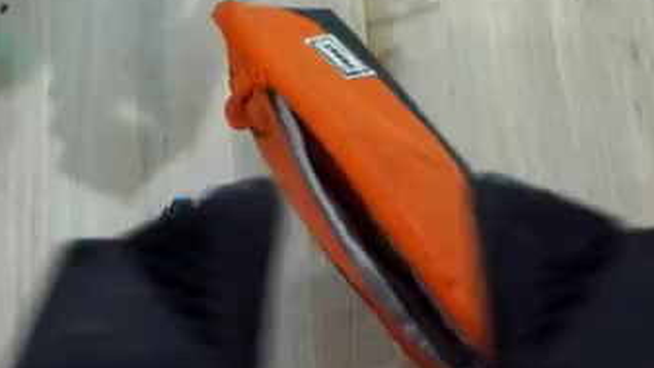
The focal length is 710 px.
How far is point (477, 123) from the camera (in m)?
0.395
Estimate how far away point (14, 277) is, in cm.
47.0
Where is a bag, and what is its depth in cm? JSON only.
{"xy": [363, 170], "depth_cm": 30.9}
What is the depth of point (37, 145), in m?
0.484
